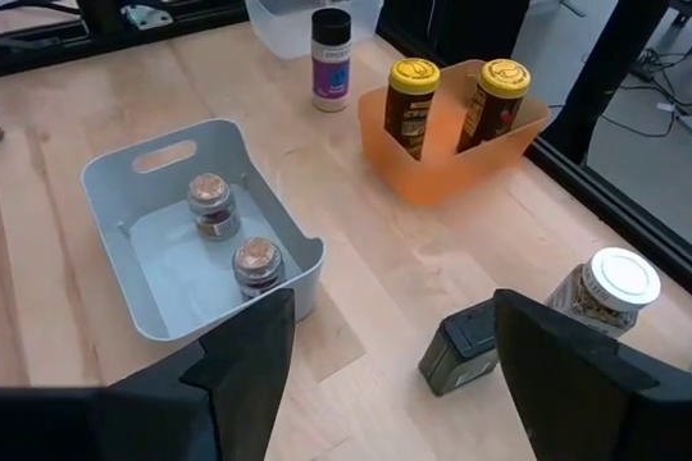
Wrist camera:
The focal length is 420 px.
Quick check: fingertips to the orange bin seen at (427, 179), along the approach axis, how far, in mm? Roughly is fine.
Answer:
Still 302 mm.
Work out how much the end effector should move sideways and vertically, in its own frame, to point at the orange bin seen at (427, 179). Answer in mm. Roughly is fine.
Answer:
The sideways and vertical offset from the gripper's axis to the orange bin seen at (427, 179) is 60 mm right and 39 mm down.
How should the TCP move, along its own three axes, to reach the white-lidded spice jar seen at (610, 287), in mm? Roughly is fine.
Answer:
It's 156 mm right, 72 mm down and 143 mm forward in the gripper's frame.
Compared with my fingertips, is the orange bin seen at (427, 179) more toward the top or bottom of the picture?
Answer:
The orange bin seen at (427, 179) is nearer the top of the picture than the fingertips.
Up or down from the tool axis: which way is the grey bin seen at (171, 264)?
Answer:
To aim directly at the grey bin seen at (171, 264), the end effector must shift, in its own frame, down.
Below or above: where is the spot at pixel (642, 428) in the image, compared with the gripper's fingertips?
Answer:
In the image, the spot at pixel (642, 428) is below the gripper's fingertips.
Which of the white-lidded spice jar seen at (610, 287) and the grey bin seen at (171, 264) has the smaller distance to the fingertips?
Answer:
The white-lidded spice jar.
